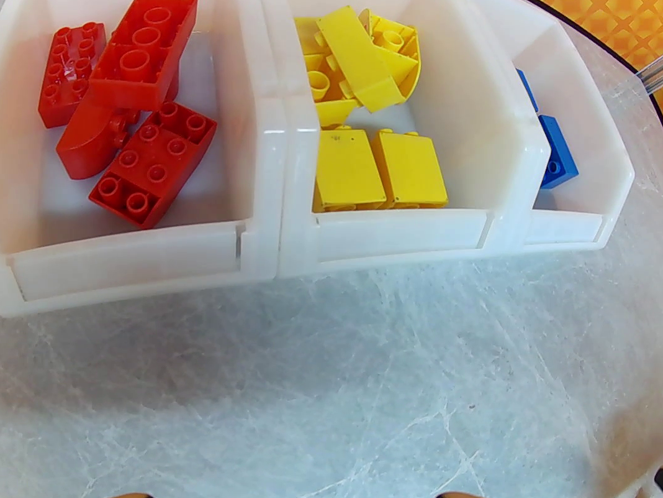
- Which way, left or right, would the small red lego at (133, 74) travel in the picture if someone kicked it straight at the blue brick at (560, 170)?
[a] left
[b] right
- b
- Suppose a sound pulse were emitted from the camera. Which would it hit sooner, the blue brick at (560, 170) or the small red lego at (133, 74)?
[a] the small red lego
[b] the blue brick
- a
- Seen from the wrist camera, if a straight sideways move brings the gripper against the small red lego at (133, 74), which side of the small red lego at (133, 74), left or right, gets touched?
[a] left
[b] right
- b
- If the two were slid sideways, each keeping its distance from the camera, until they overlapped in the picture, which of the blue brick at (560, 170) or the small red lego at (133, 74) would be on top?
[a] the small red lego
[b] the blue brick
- a
